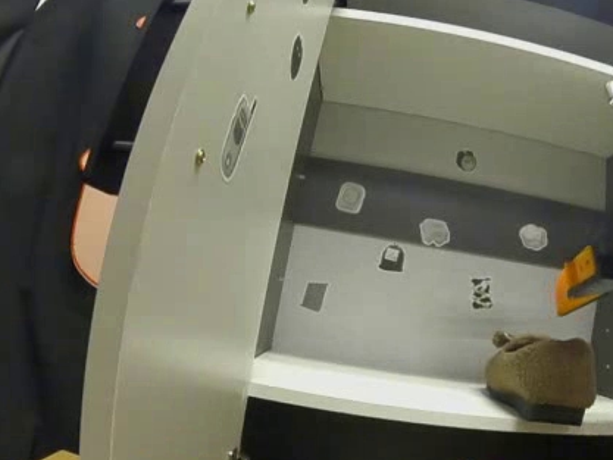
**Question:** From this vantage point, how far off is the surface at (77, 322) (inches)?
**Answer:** 40.8 inches

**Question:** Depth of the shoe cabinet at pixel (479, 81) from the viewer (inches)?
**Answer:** 26.2 inches

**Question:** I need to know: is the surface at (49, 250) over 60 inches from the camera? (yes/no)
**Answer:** No

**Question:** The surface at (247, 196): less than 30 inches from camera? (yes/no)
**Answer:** Yes

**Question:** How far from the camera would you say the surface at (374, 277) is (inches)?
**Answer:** 30.8 inches

